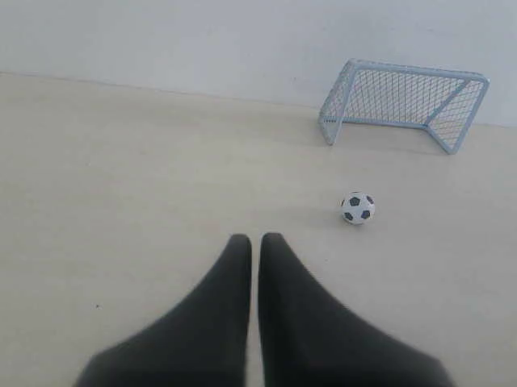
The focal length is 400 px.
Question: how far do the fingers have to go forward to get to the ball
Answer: approximately 27.8 cm

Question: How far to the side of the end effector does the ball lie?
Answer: right by 10.4 cm

